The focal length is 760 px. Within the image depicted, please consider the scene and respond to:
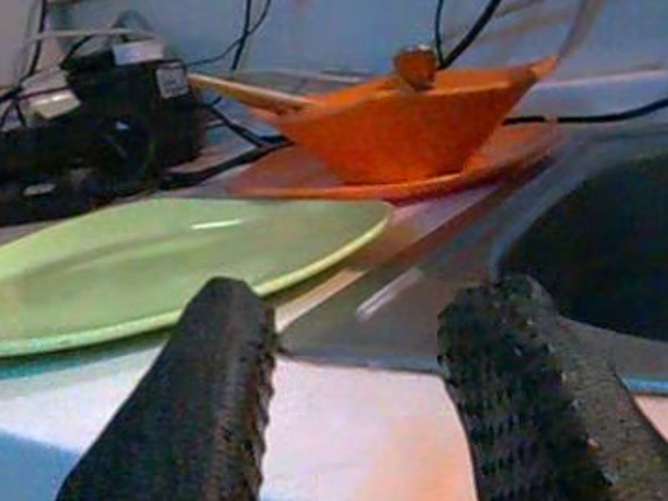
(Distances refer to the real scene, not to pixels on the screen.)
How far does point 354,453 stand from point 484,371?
9.7cm

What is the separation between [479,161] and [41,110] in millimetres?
470

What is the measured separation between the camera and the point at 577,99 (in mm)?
611

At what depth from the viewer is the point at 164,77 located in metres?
0.762

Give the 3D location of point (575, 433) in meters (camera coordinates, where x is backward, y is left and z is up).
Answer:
(-0.069, -0.022, -0.017)

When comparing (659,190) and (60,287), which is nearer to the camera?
(60,287)

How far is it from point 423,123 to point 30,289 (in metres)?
0.232

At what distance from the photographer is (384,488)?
0.543 feet

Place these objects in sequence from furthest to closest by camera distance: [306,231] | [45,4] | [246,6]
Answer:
[45,4]
[246,6]
[306,231]

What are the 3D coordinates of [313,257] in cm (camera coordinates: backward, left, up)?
(-30.8, 0.9, -0.3)

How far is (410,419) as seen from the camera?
7.57 inches

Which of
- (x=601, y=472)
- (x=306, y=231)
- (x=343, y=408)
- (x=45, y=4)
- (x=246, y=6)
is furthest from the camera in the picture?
(x=45, y=4)

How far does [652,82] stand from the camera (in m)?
0.581

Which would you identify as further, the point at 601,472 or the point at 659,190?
the point at 659,190

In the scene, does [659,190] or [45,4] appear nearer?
[659,190]

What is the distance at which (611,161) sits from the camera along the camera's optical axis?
485 millimetres

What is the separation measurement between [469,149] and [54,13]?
0.639 metres

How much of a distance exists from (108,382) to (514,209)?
0.234 metres

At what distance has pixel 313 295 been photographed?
0.294m

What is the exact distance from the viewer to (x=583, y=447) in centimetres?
6.8

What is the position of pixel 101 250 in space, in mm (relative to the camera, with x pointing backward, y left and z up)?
(-423, 133, 0)

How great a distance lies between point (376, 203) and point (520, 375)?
0.922 feet

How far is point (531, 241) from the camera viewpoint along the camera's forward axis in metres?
0.380
